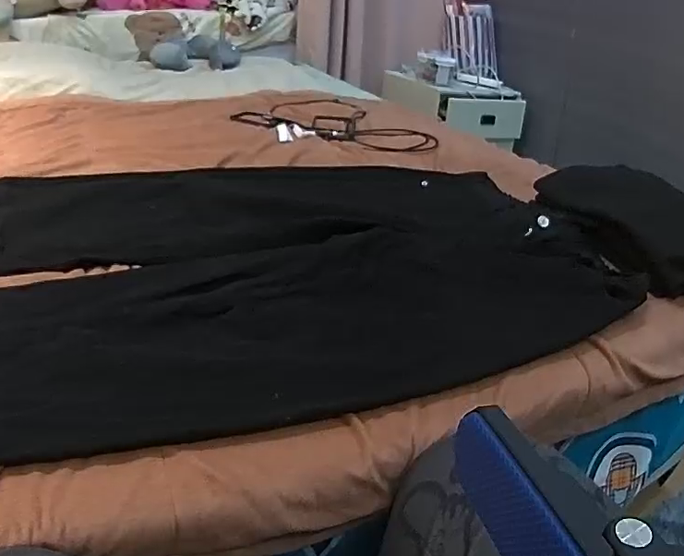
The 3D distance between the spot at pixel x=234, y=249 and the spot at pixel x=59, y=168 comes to 34.3 centimetres.
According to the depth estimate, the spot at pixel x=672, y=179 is 152.4 centimetres from the camera.
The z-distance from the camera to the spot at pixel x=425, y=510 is 35.1 centimetres.
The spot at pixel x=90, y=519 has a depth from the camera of 28.8 centimetres.
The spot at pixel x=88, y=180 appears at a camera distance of 71.3 centimetres.
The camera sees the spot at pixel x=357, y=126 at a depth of 109.5 centimetres.
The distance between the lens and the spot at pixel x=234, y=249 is 59.8 centimetres.
